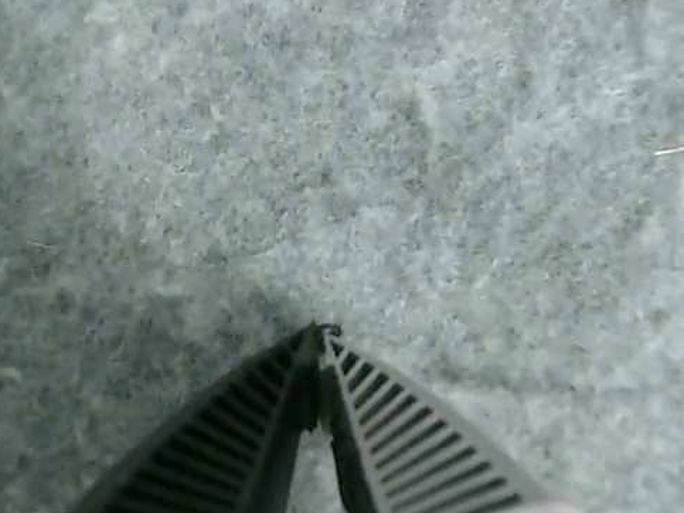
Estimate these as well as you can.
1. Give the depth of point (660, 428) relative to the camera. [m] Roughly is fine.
Along the camera's viewing axis, point (660, 428) is 0.12 metres out.
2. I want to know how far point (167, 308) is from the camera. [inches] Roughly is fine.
Point (167, 308) sits 5 inches from the camera.
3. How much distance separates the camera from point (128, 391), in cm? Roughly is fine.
The camera is separated from point (128, 391) by 14 centimetres.
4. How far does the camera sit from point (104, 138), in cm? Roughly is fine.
From the lens, point (104, 138) is about 14 centimetres away.
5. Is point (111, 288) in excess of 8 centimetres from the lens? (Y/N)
Y
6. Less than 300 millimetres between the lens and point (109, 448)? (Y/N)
Y
